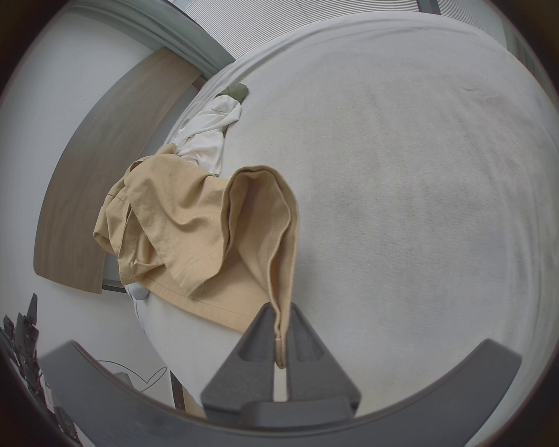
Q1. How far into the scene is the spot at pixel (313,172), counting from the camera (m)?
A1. 0.133

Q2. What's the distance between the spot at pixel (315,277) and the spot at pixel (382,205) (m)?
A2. 0.071

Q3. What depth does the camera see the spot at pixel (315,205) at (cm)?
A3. 12.3

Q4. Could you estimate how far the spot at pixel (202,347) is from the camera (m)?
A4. 0.139

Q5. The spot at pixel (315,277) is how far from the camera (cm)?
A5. 10.7

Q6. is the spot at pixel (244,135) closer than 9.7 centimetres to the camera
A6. no

